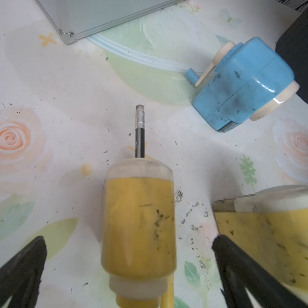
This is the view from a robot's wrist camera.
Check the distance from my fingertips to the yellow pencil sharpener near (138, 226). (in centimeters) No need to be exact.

~1 cm.

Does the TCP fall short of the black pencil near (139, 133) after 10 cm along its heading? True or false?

False.

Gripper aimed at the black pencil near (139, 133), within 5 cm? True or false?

True.

